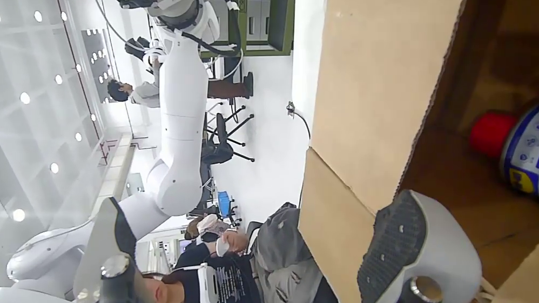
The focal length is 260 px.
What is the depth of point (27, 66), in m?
4.284
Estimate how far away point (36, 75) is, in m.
4.451
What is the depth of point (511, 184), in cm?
17.8
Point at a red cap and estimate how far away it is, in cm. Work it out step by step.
Pixel: (490, 133)
Edges: (480, 153), (500, 111)
Size in pixels = √((500 − 480)² + (153 − 111)²) = 47 px
Real size ≈ 3.4 cm
Depth = focal length × real size / size in pixels = 260 × 3.4 / 47 = 18.8 cm
